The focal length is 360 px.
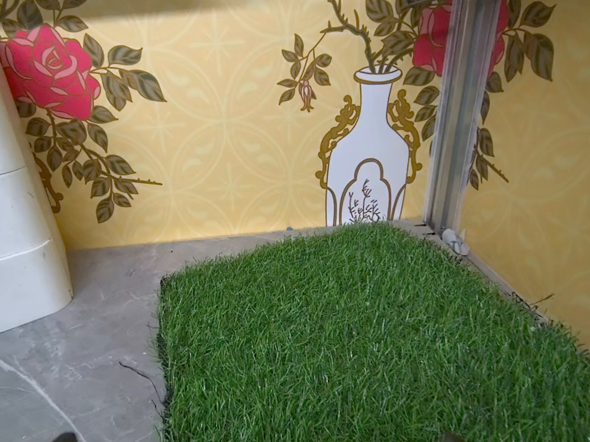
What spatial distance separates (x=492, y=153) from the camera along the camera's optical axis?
0.502m

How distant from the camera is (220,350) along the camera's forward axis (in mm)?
326

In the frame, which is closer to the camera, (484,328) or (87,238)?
(484,328)

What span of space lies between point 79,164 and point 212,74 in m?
0.222

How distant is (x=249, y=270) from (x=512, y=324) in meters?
0.284

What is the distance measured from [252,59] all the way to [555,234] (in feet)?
1.315

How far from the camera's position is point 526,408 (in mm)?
282

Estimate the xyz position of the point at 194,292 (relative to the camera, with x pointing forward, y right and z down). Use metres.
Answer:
(0.414, -0.120, 0.081)

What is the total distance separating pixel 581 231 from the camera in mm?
392

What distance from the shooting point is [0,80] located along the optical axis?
348 millimetres

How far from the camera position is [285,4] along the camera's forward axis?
1.560ft

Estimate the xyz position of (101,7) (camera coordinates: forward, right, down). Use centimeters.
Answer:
(42.8, -23.6, -24.1)

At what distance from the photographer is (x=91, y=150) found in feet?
1.577

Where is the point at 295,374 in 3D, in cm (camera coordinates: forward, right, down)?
(30.1, 0.0, 12.3)

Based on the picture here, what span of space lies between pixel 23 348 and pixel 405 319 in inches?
15.53

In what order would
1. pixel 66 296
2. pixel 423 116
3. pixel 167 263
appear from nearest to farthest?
pixel 66 296 < pixel 167 263 < pixel 423 116

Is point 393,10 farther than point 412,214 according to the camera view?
No

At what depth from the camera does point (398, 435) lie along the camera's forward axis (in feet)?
0.838

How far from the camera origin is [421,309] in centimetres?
39.0

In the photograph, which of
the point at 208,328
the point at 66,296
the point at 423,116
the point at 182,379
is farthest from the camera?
the point at 423,116

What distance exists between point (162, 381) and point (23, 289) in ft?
0.659

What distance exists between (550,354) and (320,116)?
14.58 inches

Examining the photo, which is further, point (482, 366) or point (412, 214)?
point (412, 214)
